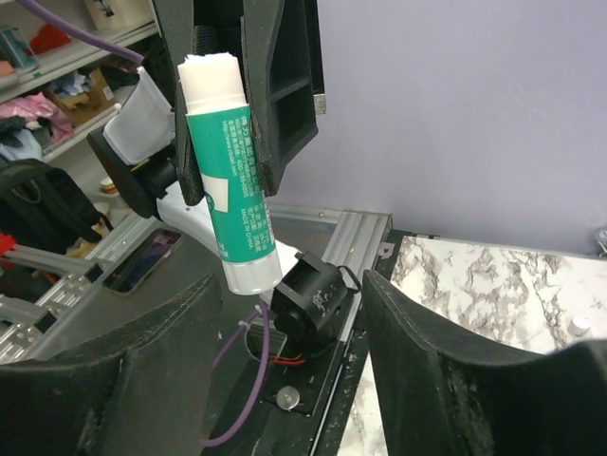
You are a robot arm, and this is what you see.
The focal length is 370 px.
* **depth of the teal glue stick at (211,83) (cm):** 10.0
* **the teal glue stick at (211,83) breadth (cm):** 1.6
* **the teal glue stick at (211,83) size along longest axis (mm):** 73
